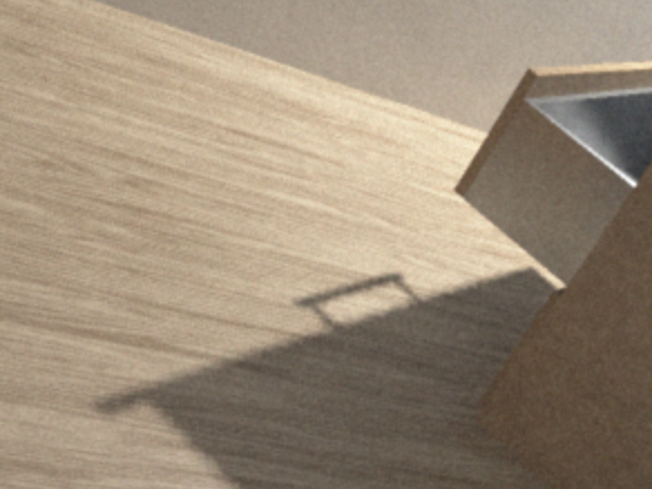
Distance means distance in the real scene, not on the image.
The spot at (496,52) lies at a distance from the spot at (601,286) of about 2.4 feet.
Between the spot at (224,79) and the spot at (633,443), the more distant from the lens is the spot at (224,79).
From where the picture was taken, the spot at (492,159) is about 4.3 feet away.
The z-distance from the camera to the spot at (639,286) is 4.0 feet.
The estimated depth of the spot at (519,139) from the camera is 4.2 feet.
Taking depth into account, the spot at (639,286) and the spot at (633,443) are 0.5 feet apart.
